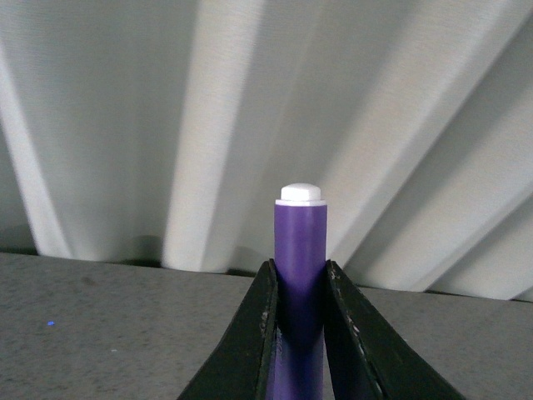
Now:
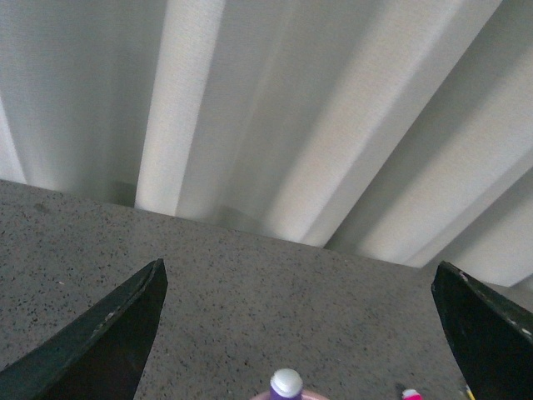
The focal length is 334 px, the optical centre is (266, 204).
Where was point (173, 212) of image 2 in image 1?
[198, 267]
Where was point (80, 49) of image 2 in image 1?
[111, 155]
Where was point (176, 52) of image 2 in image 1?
[193, 158]
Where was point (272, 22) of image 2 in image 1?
[273, 121]
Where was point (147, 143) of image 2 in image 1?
[172, 218]
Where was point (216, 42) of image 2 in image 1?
[227, 150]
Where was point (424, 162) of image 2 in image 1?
[418, 206]
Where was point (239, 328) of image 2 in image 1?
hidden
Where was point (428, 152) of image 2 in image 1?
[421, 198]
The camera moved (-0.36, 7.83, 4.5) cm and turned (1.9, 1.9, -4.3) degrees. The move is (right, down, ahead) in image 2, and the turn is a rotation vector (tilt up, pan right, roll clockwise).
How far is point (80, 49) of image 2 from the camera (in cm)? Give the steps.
In image 1: (111, 155)
Lens distortion: small
Without the rotation = (111, 155) rotated by (-1.9, -1.9, 4.3) degrees = (102, 154)
Shift in y = 154 - 49 = 105 px
Pixels from centre = 154 - 204 = -50 px
Depth = (focal length * move down - pixels from centre * move ahead) / shift = (334 * 7.83 - (-50) * 4.5) / 105 = (2615.22 - (-225)) / 105 = 2840.22 / 105 = 27.0 cm
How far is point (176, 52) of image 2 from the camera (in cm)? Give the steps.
In image 1: (193, 158)
Lens distortion: small
Without the rotation = (193, 158) rotated by (-1.9, -1.9, 4.3) degrees = (185, 163)
Shift in y = 163 - 52 = 111 px
Pixels from centre = 163 - 204 = -41 px
Depth = (focal length * move down - pixels from centre * move ahead) / shift = (334 * 7.83 - (-41) * 4.5) / 111 = (2615.22 - (-184.5)) / 111 = 2799.72 / 111 = 25.2 cm
